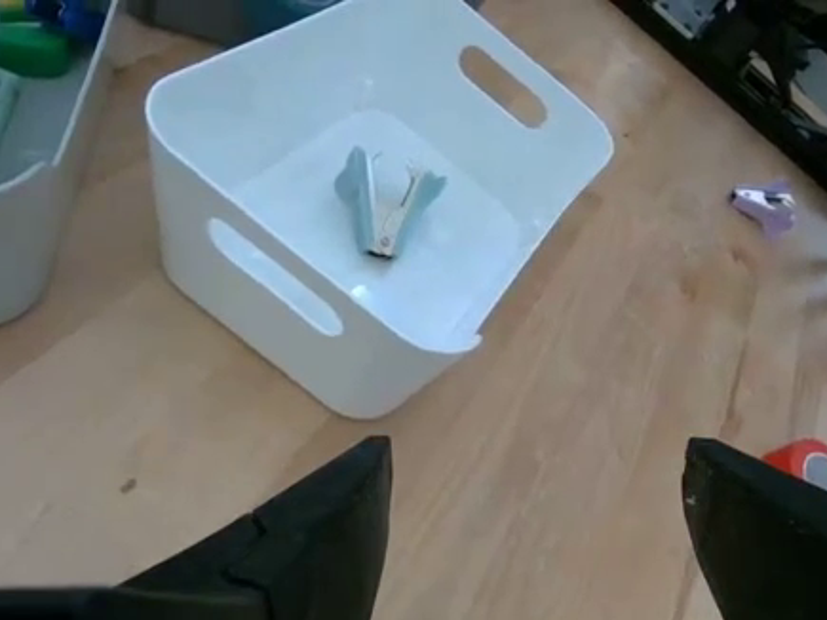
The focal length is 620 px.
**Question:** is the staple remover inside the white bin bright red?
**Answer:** no, it's light blue

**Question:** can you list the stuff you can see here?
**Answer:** white plastic bins, a light blue staple remover, a purple staple remover, a red roundish item, some green and blue objects, and black gripper fingers on a wooden surface.

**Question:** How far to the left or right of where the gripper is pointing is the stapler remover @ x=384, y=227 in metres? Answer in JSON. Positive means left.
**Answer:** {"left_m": 0.056}

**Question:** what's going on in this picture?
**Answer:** a robot's gripper is over a wooden table with a white bin holding a staple remover, and a few other items are scattered around it.

